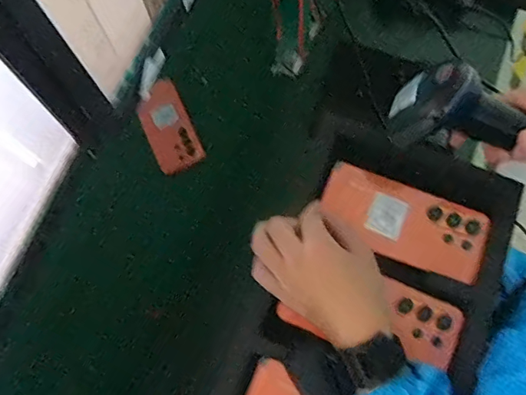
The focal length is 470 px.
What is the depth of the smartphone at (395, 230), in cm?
48.2
